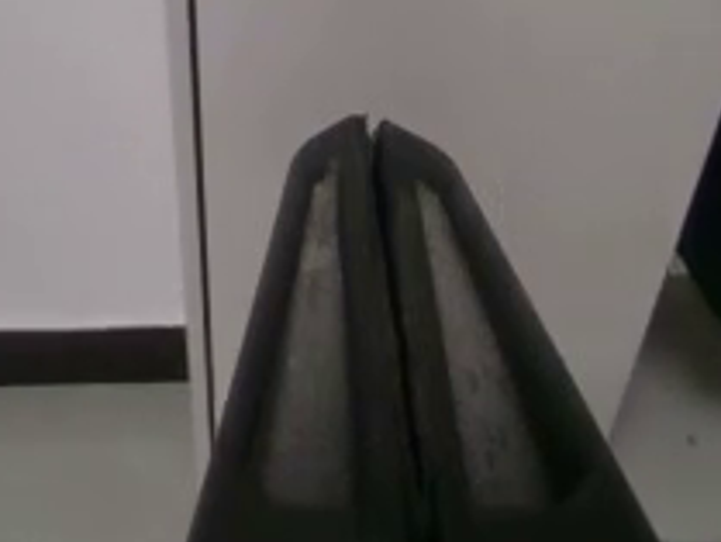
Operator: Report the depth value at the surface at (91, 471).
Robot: Approximately 0.922 meters.
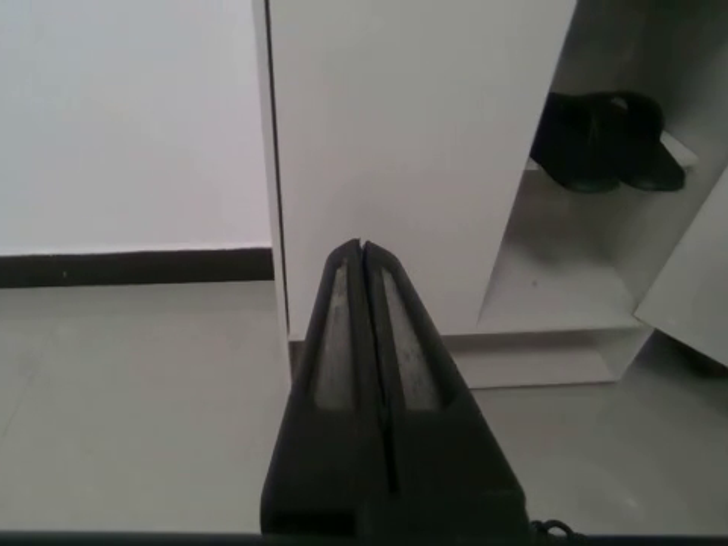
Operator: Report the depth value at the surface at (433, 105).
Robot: Approximately 0.417 meters.
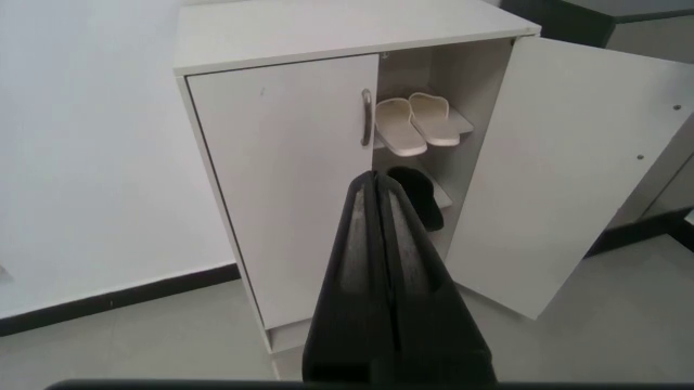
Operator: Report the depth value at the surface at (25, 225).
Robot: Approximately 0.736 meters.
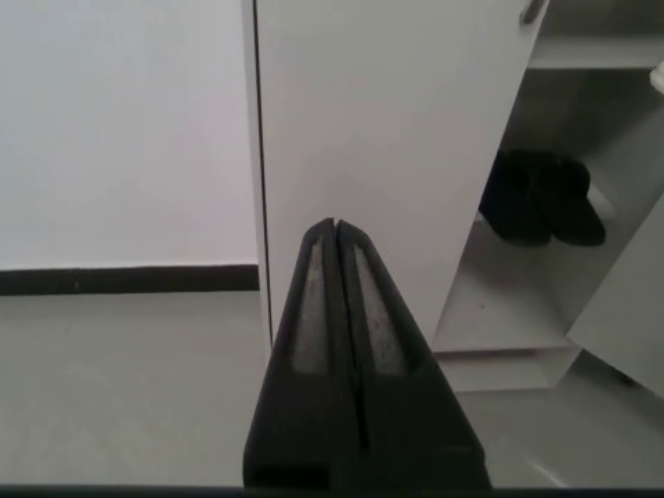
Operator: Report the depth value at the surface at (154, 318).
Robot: Approximately 0.831 meters.
